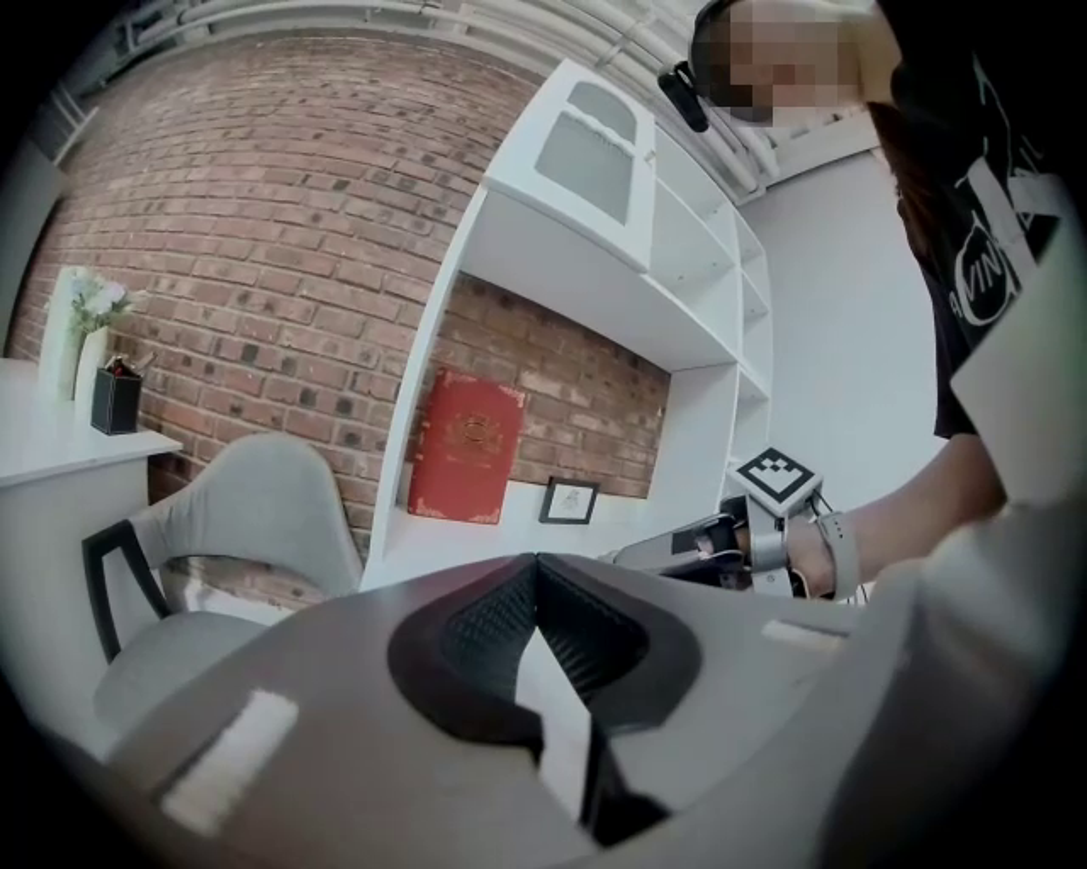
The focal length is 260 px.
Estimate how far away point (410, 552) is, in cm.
30.4
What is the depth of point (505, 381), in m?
0.632
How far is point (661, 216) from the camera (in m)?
0.527
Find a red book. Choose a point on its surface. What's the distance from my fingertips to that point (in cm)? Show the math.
Where the fingertips would meet: at (557, 549), depth ≈ 11.0 cm
Red book: at (473, 418), depth ≈ 46.7 cm
Ahead = object depth - fingertip depth = 46.7 - 11.0 = 35.7 cm
Right of the fingertips ≈ -13.2 cm
Down from the fingertips ≈ -7.7 cm
Total distance = sqrt(ahead^2 + right^2 + down^2) = sqrt(35.7^2 + (-13.2)^2 + (-7.7)^2) = 38.8 cm
